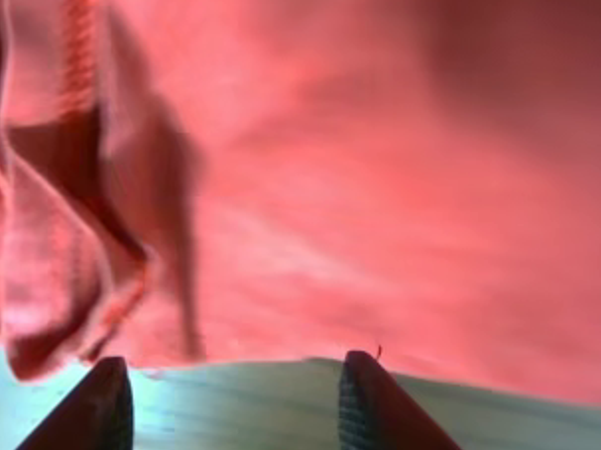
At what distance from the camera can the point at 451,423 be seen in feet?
0.844

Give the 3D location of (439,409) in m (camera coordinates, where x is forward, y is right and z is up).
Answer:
(0.252, 0.051, -0.068)

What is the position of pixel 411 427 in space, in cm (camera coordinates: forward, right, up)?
(7.4, 1.2, -2.2)

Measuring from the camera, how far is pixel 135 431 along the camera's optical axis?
250 mm

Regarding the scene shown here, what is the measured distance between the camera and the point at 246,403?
0.801 feet

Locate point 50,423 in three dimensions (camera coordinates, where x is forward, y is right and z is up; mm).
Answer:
(72, -28, -22)

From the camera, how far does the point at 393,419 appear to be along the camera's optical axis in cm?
7.6

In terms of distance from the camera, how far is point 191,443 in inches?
10.11

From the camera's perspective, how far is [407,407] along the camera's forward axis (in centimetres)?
7.9

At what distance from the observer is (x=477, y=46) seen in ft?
0.428

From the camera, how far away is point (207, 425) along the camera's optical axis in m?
0.251

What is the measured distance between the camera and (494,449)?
10.57 inches
